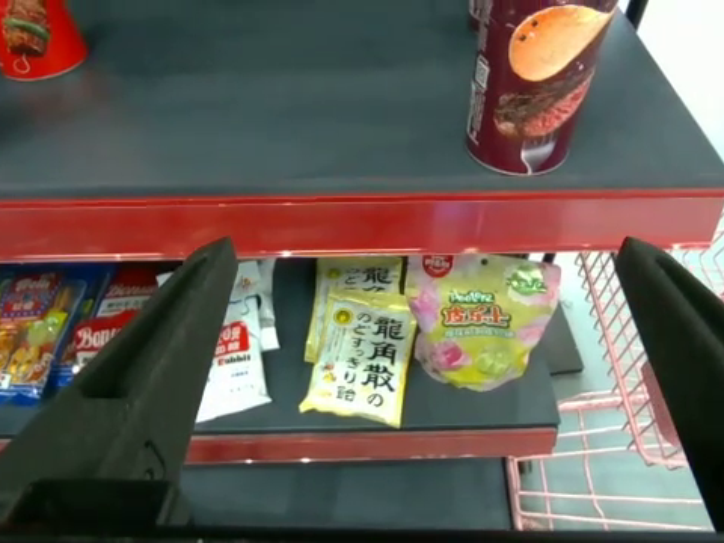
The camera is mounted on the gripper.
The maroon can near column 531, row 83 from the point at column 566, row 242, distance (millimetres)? approx 109 mm
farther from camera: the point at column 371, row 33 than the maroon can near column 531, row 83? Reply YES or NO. YES.
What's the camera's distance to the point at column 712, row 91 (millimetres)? About 1942 mm from the camera.
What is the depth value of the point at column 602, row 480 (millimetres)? The point at column 602, row 480 sits about 1034 mm away.
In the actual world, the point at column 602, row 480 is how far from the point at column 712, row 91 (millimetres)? Estimated: 1751 mm.
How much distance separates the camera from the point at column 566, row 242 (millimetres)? Close to 315 mm.
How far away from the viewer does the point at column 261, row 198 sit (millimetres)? Estimated at 307 mm.
